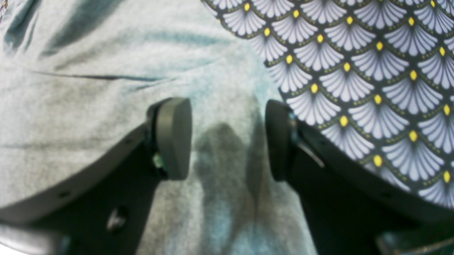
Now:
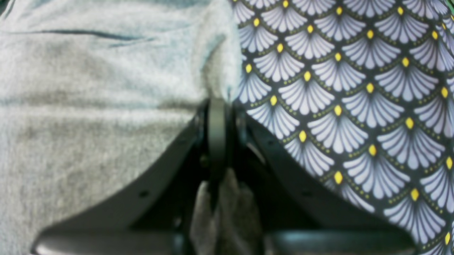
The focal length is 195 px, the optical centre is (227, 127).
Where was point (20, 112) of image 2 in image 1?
[61, 159]
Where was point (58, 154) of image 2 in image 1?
hidden
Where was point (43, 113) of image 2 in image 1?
[82, 160]
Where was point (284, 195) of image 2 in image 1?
on the gripper
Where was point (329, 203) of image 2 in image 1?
on the gripper
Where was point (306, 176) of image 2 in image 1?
on the gripper
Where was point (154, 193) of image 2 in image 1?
on the gripper
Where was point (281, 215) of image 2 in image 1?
on the gripper
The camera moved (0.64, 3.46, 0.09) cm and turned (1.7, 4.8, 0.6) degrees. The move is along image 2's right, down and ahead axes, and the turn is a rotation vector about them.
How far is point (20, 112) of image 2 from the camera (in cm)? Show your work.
Same point in image 1: (61, 159)
Lens distortion: too large to triangulate
Estimated depth ≈ 11.6 cm
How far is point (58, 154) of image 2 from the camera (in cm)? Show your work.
Same point in image 1: hidden, so can't triangulate
Estimated depth ≈ 10.5 cm
